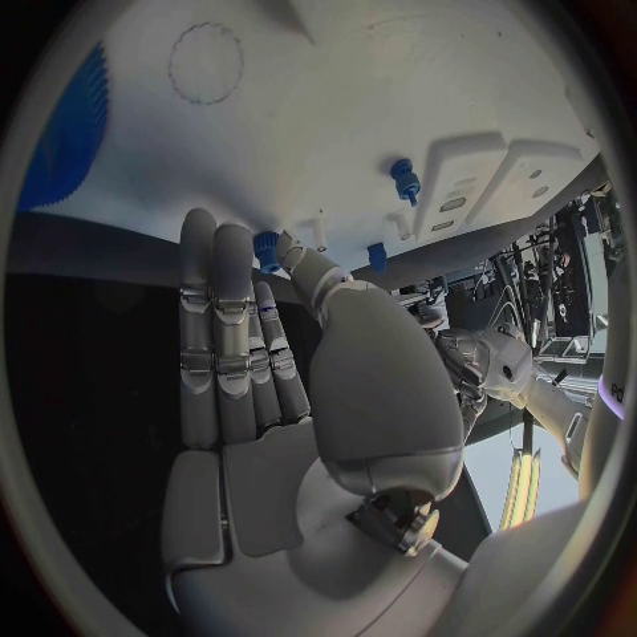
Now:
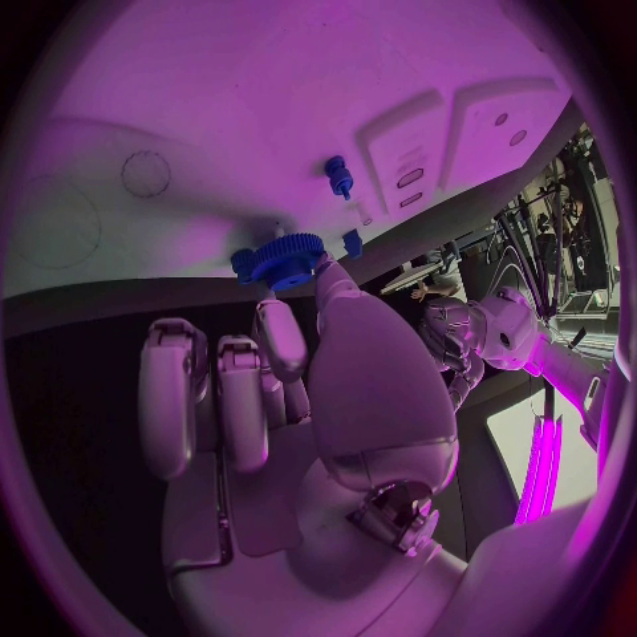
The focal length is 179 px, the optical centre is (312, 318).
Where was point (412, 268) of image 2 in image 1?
[400, 295]
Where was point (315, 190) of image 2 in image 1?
[372, 187]
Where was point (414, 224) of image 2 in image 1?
[427, 251]
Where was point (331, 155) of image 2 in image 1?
[403, 157]
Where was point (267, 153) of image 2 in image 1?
[356, 122]
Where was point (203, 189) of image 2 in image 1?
[268, 128]
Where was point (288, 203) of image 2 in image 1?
[342, 192]
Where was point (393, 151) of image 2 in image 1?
[454, 175]
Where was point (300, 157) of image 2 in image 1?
[380, 144]
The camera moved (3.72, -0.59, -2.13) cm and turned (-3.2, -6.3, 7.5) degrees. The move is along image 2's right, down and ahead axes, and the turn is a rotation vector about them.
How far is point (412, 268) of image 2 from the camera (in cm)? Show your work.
In image 1: (400, 295)
Lens distortion: too large to triangulate
Depth by eye ≈ 138.4 cm
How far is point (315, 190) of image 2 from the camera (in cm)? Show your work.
In image 1: (372, 187)
Lens distortion: too large to triangulate
Depth by eye ≈ 11.1 cm
